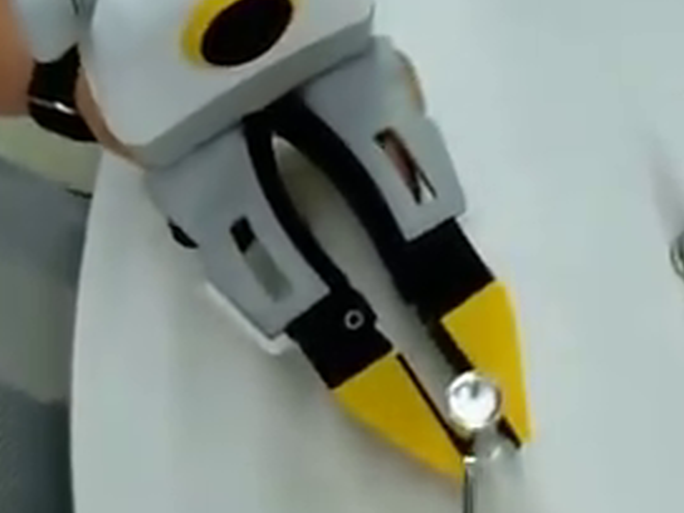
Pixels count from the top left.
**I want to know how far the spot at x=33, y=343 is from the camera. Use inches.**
Around 9.5 inches.

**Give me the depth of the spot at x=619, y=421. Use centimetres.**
Around 15.6 centimetres.

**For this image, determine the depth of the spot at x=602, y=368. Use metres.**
Around 0.166 metres.

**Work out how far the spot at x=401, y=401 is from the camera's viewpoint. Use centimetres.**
Around 13.9 centimetres.

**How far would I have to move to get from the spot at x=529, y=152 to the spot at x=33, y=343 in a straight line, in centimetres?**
Around 25.5 centimetres.

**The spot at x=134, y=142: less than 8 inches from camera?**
Yes.

